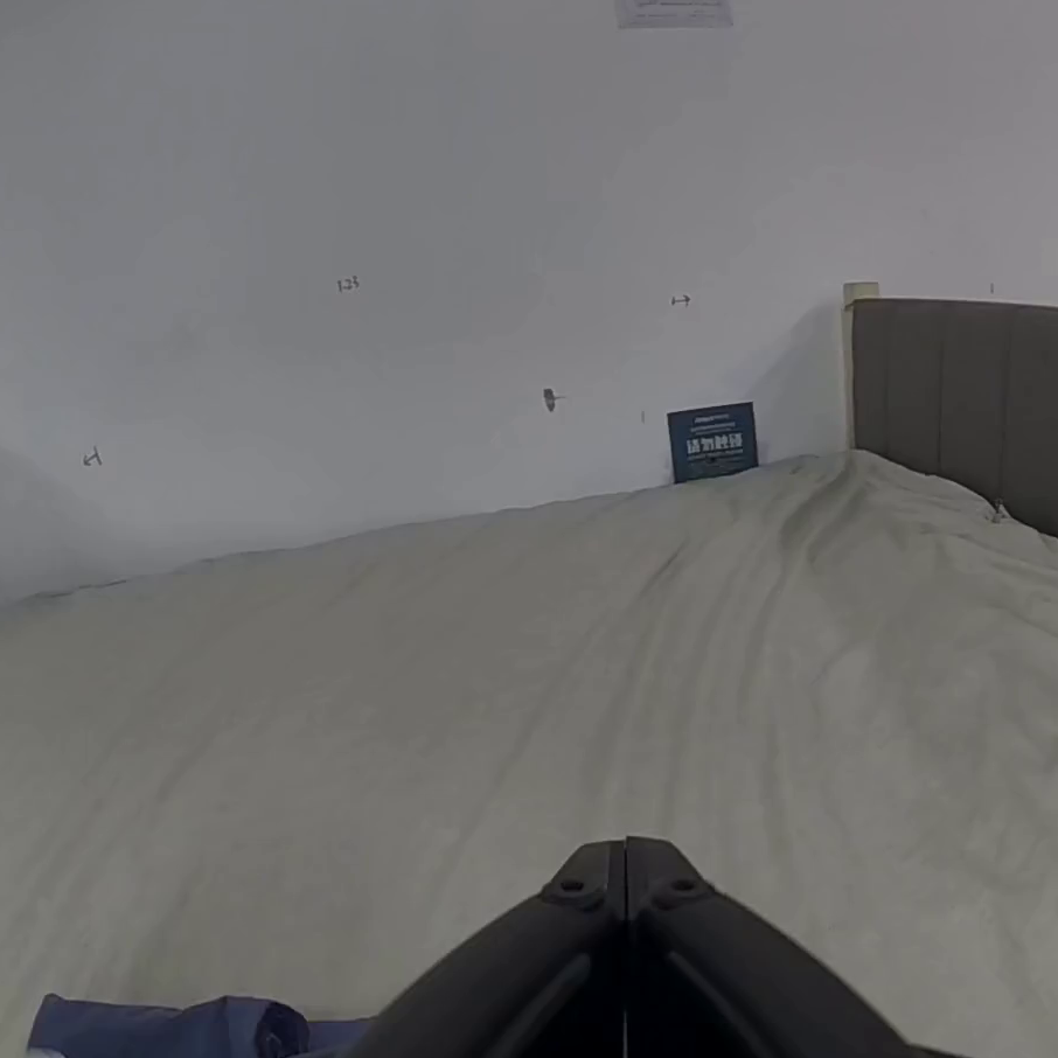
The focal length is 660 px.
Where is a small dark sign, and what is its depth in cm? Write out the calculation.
Pixel: (710, 440)
Edge pixels: (671, 448), (755, 436)
Span in the image = √((755 − 671)² + (448 − 436)²) = 85 px
Real span ≈ 17.7 cm
Depth = focal length × real span ÷ span in the image = 660 × 17.7 ÷ 85 = 137.4 cm
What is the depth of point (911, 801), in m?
0.418
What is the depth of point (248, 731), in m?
0.585
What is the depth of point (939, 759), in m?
0.447
